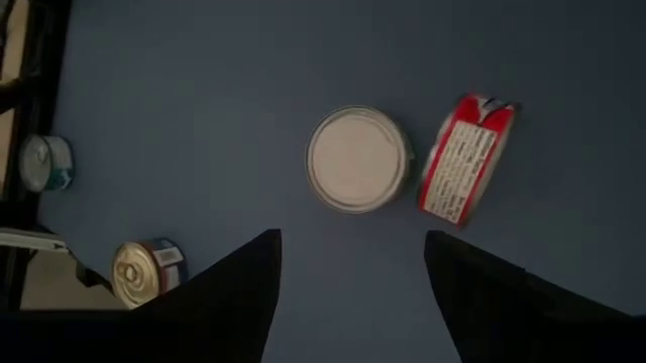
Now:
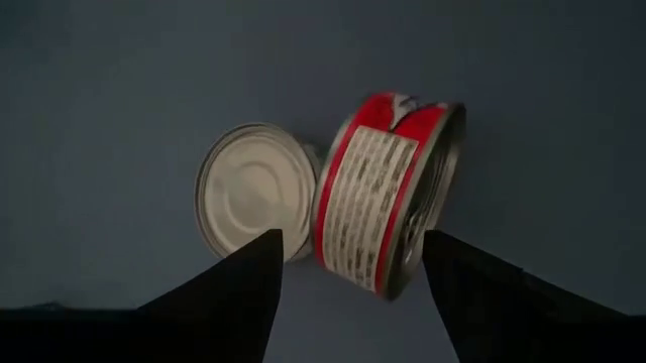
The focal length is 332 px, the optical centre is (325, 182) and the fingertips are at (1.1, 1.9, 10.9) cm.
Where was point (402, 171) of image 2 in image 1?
[486, 150]
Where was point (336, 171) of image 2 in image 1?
[443, 148]
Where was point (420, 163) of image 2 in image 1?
[498, 146]
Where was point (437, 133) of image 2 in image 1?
[508, 127]
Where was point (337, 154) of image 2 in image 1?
[444, 138]
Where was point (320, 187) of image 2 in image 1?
[431, 157]
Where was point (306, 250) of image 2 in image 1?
[394, 196]
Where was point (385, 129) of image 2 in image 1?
[475, 123]
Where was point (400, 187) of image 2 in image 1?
[485, 159]
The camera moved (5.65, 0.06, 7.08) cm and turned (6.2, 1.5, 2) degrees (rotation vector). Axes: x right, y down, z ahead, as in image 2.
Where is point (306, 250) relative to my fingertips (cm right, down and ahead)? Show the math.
Match in image 1: (394, 196)
Lens distortion: small
Without the rotation = (394, 196) rotated by (-6.2, -1.5, -2) degrees = (387, 230)
Shift in x = 387 - 306 = 81 px
Pixels from centre = 387 - 325 = 62 px
Depth = (focal length × move right - pixels from centre × move ahead) / shift = (332 × 5.65 - 62 × 7.08) / 81 = (1875.8 - 438.96) / 81 = 1436.84 / 81 = 17.7 cm
Right of the camera = (x - centre x) × depth / focal length = (306 - 325) × 17.7 / 332 = -1.0 cm
Down from the camera = (y - centre y) × depth / focal length = (250 - 182) × 17.7 / 332 = 3.6 cm
Offset = (right, down, depth) - fingertips = (-1.0, 3.6, 17.7) - (1.1, 1.9, 10.9) = (-2.1, 1.7, 6.8) cm
Would closing now pinch that exact spot? no
